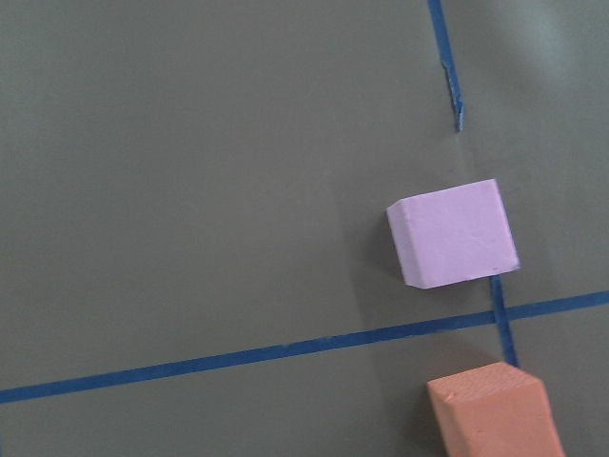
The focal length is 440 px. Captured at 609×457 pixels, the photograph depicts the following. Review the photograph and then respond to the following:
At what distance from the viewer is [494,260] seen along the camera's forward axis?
0.916 feet

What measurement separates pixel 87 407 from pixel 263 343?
143 mm

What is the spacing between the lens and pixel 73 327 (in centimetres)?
34.0

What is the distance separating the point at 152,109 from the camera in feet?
1.152

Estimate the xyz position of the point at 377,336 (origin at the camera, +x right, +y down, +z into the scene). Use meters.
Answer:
(0.055, 0.080, 0.334)

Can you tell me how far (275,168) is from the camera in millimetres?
346

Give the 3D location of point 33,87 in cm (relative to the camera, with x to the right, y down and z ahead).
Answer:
(-21.8, -11.5, 35.4)

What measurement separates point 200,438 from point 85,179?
0.717 ft

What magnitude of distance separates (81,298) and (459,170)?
1.014 feet

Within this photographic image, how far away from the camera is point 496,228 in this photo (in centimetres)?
28.1

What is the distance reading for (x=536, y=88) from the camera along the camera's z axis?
347mm

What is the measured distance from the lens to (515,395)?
271 mm

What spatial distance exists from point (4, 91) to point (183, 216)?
17.9cm

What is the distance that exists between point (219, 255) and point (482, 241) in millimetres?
190

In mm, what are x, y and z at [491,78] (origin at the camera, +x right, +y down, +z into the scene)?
(148, -120, 349)

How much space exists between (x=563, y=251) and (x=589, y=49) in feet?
0.533

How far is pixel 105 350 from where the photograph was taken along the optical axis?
1.108ft

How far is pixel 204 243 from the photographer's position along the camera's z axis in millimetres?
343
